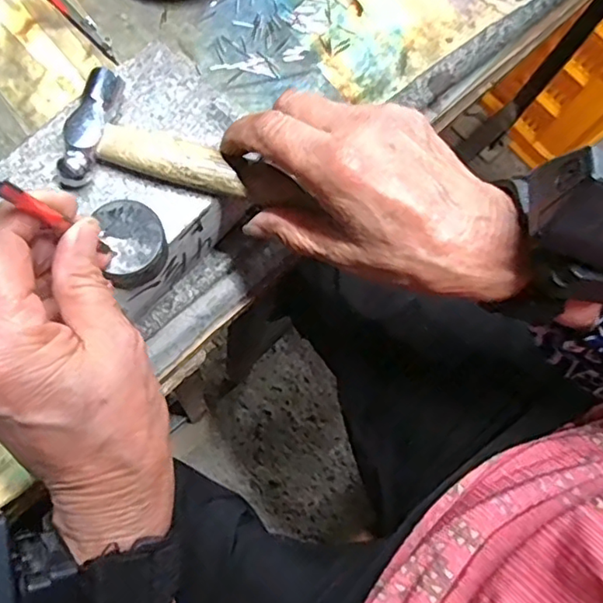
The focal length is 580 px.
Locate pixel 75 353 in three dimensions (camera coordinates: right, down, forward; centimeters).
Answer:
(-7.7, 1.8, 18.9)

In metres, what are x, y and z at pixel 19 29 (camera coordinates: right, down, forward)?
(-0.190, -0.184, 0.368)

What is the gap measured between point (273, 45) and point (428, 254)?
228mm

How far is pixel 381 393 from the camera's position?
1.402 feet

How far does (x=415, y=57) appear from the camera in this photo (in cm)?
39.9

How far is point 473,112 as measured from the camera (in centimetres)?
106.5

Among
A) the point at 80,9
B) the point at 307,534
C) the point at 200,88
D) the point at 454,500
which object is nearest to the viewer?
the point at 200,88

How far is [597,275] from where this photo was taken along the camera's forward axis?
22.4cm

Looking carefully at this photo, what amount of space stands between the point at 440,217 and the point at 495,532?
151 mm

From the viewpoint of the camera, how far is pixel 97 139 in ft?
0.90

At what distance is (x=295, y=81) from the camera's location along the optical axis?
38.4 cm

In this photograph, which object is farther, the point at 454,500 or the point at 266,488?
the point at 266,488

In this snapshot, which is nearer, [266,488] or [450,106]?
[450,106]

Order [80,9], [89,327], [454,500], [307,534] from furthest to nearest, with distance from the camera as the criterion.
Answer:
[307,534]
[80,9]
[454,500]
[89,327]

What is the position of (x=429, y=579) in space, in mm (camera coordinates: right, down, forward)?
(57, 128, 281)

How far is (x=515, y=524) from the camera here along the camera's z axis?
11.16 inches

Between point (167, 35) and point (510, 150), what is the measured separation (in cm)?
81.0

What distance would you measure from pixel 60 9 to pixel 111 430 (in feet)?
1.05

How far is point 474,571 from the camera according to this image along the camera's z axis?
27.7 centimetres

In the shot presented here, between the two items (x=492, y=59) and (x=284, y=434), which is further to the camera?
(x=284, y=434)

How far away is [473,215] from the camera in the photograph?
0.24 meters

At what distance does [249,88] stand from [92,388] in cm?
26.0

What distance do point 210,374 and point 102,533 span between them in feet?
2.19
